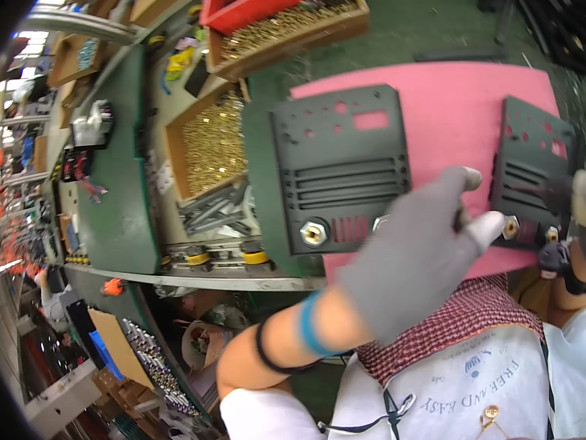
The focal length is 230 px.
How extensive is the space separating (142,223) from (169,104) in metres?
0.282

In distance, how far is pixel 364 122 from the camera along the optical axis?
0.238 m

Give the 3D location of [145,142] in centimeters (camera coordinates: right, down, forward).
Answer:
(-39.3, -19.9, 50.2)

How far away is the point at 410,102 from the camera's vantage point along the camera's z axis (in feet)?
0.727

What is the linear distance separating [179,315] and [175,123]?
0.868m

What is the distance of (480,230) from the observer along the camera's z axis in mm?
114

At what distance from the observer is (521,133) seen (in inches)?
6.33

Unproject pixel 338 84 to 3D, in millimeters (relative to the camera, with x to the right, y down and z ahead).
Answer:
(51, -164, 247)

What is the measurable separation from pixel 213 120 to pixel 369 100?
30.0 cm

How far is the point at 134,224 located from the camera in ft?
1.469

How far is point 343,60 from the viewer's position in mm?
242

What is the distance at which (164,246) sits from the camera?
477 millimetres

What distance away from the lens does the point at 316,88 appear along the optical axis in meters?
0.258

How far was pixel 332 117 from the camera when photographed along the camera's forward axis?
0.247 m

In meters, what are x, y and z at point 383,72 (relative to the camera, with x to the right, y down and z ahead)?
(0.104, -0.180, 0.227)

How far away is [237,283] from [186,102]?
0.388 meters

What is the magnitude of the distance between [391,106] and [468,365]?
0.934 feet
